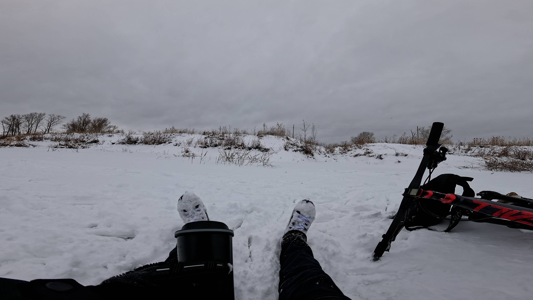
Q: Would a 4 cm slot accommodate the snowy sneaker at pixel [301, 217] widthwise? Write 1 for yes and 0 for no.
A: 0
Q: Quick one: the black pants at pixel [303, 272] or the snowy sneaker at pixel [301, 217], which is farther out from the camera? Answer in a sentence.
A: Between the snowy sneaker at pixel [301, 217] and the black pants at pixel [303, 272], the greater distance from the camera belongs to the snowy sneaker.
